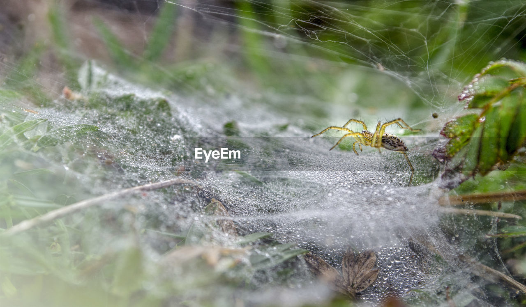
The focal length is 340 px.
> What's the z-distance of the serrated green leaf at (506, 125) from the camera?
approx. 5.4cm
> Tell me how wide the thin twig at (480, 213) is.
approx. 0.1cm
> Tell me how far it is between the serrated green leaf at (506, 125) and the spider at (376, 138).
approx. 2.2cm
